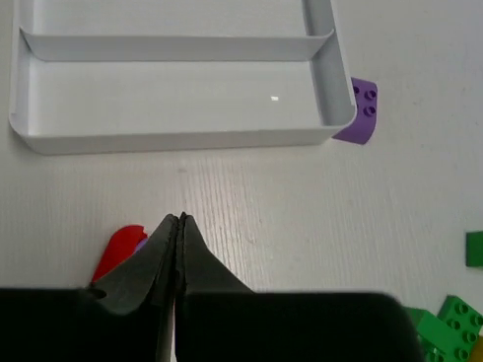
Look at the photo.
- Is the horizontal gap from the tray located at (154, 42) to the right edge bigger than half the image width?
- yes
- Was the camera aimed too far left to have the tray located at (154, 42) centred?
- no
